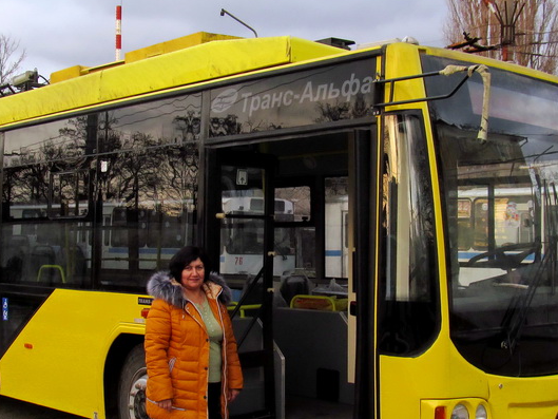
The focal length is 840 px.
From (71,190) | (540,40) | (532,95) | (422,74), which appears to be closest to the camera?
(422,74)

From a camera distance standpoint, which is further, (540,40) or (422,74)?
(540,40)

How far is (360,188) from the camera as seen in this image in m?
4.84

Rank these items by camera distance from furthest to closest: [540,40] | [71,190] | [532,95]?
[540,40] > [71,190] > [532,95]

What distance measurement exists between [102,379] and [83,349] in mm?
347

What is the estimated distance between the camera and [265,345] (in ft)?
19.9

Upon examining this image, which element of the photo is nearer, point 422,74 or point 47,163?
point 422,74

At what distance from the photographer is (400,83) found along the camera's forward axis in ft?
15.5

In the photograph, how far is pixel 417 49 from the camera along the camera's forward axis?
4.79m

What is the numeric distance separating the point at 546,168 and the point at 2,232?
490 centimetres

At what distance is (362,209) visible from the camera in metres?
4.79

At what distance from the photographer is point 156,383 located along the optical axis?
16.1ft

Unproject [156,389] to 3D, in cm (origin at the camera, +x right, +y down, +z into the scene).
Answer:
(-72, 106, 490)

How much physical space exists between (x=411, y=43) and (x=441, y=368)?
1.82 m

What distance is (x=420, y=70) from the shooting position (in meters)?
4.76

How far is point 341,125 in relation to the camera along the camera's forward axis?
4993 mm

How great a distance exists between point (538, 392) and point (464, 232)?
3.43ft

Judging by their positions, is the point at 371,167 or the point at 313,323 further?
the point at 313,323

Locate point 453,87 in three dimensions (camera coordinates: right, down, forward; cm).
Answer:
(98, -69, 480)

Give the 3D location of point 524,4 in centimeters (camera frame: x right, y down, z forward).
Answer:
(675, -562, 2362)

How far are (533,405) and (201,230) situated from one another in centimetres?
244

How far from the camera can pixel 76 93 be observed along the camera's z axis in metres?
7.24

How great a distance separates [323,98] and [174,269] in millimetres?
1380
